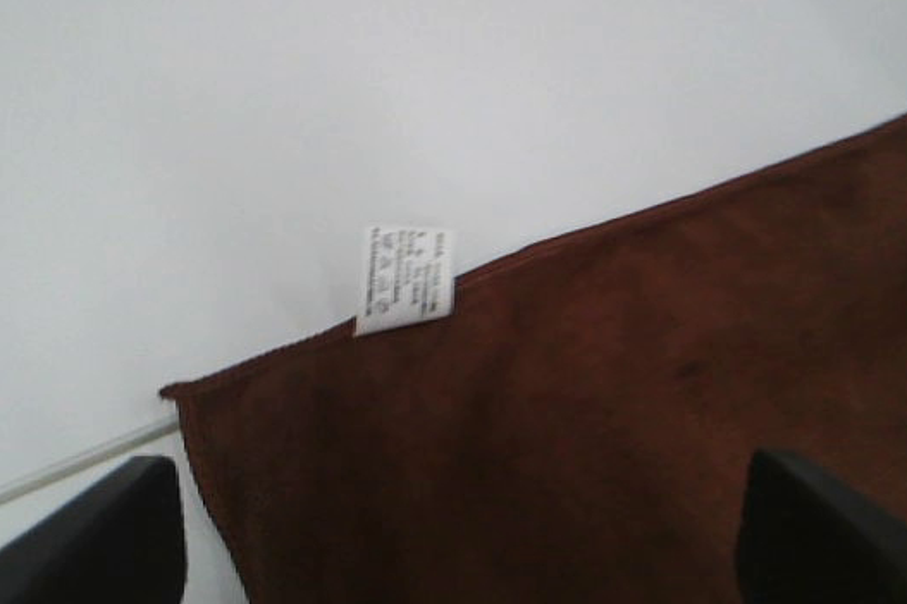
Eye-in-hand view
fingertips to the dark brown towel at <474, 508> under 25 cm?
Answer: yes
